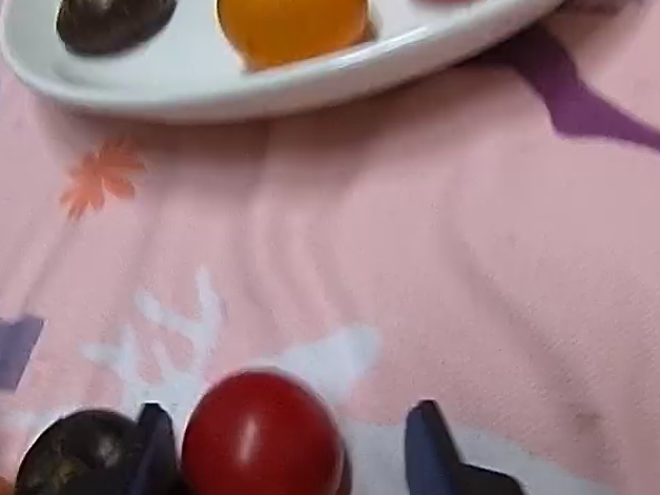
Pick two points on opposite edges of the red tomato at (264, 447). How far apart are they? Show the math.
Real size ≈ 3.0 cm
Edge pixels: (186, 481), (333, 418)
Size in the image = √((333 - 186)² + (481 - 418)²) = 160 px
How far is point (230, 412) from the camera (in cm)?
11.4
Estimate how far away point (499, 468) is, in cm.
11.5
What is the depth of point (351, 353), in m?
0.139
